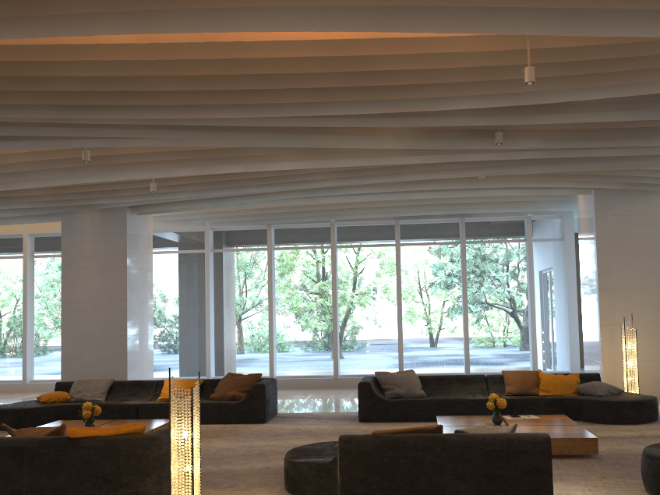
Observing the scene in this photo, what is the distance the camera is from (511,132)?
814 cm

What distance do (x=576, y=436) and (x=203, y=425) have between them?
525 centimetres

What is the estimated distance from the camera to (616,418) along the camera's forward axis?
885cm

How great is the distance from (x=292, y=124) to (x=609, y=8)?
3.42 meters

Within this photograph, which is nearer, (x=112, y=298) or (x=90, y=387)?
(x=90, y=387)

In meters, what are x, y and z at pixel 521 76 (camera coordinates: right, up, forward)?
(1.75, 1.57, 6.31)

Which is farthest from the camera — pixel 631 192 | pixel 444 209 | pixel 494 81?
pixel 444 209

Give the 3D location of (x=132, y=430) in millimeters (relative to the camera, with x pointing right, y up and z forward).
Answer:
(-1662, -1541, 5829)

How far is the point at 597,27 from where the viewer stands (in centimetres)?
494

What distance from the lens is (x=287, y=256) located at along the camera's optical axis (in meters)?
15.1

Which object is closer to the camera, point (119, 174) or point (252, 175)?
point (119, 174)

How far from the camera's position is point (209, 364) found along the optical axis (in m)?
14.9

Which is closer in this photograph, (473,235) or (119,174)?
(119,174)

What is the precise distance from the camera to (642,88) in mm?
6294

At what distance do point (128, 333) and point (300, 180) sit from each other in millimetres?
4636

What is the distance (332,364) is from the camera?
48.4 feet

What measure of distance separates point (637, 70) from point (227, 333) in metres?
10.8

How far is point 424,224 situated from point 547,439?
976cm

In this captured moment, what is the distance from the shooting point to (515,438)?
5277 mm

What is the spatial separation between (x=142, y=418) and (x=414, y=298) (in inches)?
260

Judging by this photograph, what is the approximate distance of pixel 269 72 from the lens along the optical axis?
20.8ft

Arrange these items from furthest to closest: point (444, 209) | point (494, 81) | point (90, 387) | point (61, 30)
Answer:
point (444, 209), point (90, 387), point (494, 81), point (61, 30)

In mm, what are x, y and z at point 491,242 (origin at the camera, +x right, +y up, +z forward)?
(3416, 98, 14525)
